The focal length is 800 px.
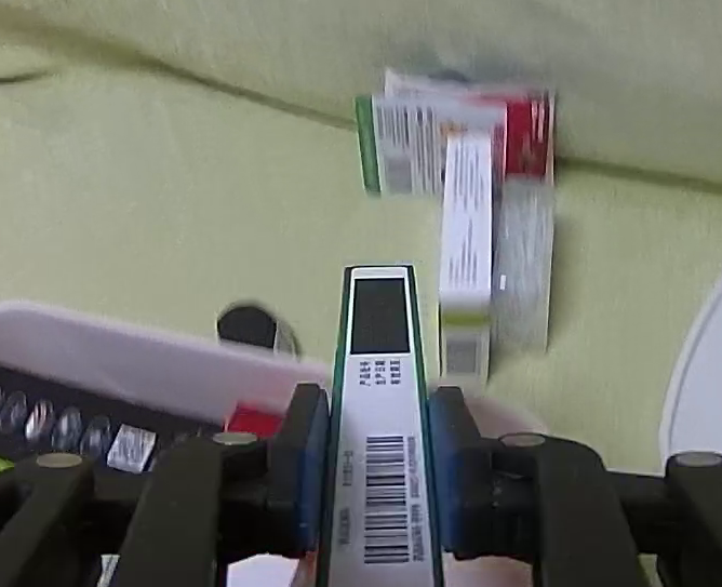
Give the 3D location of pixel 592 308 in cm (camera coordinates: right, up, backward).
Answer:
(13.1, -1.0, -44.6)

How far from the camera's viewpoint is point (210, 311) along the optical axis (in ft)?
1.588

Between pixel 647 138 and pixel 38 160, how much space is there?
46.8 centimetres

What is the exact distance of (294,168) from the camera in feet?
1.849

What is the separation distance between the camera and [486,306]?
375 mm

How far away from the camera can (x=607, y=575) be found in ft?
0.222

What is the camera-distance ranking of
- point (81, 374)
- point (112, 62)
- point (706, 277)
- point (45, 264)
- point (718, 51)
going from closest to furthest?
point (81, 374)
point (718, 51)
point (706, 277)
point (45, 264)
point (112, 62)

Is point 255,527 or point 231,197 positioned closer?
point 255,527

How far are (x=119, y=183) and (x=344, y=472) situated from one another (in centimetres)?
50.9

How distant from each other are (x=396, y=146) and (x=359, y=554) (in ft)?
1.348

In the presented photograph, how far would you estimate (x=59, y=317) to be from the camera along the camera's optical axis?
0.330 m

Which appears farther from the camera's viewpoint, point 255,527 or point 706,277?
point 706,277

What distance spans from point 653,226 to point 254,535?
44.0 centimetres

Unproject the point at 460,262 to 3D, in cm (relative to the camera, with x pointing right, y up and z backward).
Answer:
(4.8, 1.5, -38.4)

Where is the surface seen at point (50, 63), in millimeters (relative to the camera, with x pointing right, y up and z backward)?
(-290, 208, -690)

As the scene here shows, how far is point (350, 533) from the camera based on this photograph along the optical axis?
0.110 metres

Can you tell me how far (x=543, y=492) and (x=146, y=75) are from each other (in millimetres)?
652

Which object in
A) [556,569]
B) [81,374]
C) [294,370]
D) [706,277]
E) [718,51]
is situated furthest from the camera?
[706,277]

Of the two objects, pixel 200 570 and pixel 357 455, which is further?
pixel 357 455

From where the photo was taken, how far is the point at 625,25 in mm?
415

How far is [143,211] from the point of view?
55.8 centimetres

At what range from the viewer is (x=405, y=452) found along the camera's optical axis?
4.83 inches

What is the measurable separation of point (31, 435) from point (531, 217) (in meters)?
0.273
